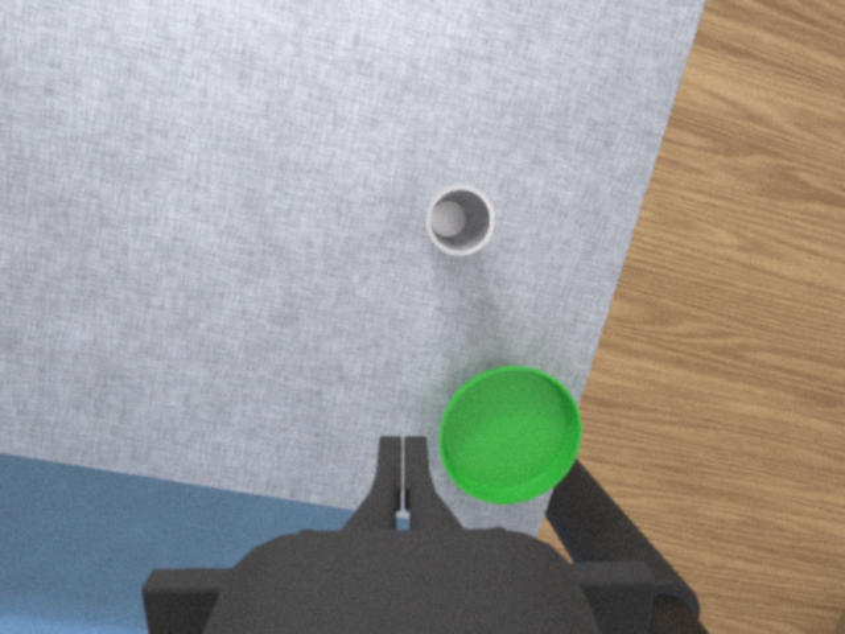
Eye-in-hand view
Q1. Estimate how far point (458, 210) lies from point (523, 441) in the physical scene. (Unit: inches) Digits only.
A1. 8.7

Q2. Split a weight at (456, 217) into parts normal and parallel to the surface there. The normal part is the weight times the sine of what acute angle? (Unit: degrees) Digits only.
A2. 89

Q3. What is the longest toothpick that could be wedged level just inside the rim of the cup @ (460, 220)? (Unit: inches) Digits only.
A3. 1.8

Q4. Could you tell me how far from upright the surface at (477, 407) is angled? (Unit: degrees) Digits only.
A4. 90

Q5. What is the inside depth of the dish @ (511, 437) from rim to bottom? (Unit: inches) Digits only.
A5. 0.7

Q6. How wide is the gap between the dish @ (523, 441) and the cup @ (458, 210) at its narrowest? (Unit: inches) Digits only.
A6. 4.4

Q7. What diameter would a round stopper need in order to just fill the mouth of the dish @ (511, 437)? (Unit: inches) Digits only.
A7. 5.0

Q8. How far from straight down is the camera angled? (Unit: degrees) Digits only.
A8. 13

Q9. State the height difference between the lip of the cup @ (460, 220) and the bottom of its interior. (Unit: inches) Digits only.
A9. 2.2

